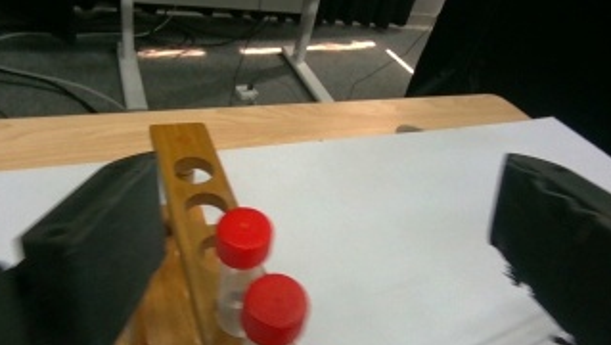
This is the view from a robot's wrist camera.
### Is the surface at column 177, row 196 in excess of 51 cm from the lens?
no

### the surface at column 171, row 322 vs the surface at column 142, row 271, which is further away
surface at column 171, row 322

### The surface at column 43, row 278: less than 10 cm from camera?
yes

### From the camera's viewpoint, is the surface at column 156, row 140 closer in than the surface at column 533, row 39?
yes

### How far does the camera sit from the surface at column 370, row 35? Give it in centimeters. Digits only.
243.7

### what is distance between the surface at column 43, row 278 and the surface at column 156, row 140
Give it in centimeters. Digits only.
19.4

